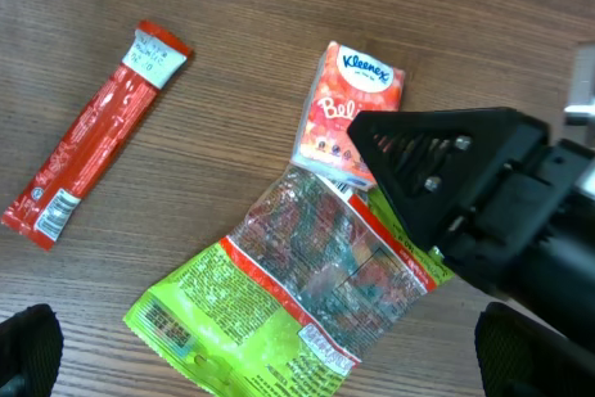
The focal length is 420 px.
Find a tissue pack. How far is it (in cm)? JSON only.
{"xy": [347, 107], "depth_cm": 23.5}
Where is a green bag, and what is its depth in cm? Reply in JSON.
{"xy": [296, 287], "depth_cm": 26.1}
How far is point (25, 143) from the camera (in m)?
0.253
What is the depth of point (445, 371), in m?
0.305
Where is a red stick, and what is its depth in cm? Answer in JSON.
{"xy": [97, 134], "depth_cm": 24.6}
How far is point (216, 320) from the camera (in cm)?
26.2
